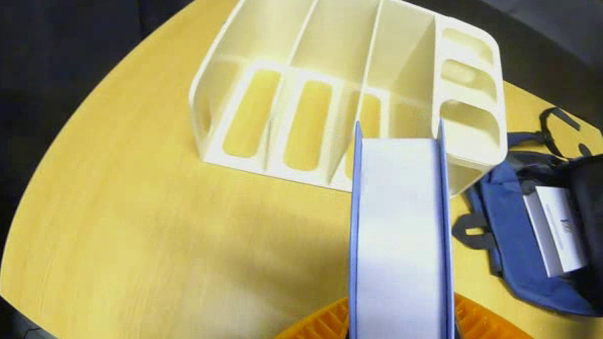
Could you work out the distance between the table seen at x=158, y=252 and the shelf seen at x=320, y=90 in mm? No need to be exact. Digits only.
347
What's the depth of the shelf seen at x=320, y=90 in this frame in mm? No need to be exact. Digits only.
487
Less than 200 mm between the lens and point x=254, y=319?
Nope
camera distance: point x=366, y=174 less than the table seen at x=158, y=252?
Yep
how far away is point x=562, y=226 from the camera in this shot
Measure in mm. No need to be exact. Digits only.
371
Point x=390, y=276 is how far from the camera in mm? No need to be exact. Digits only.
102
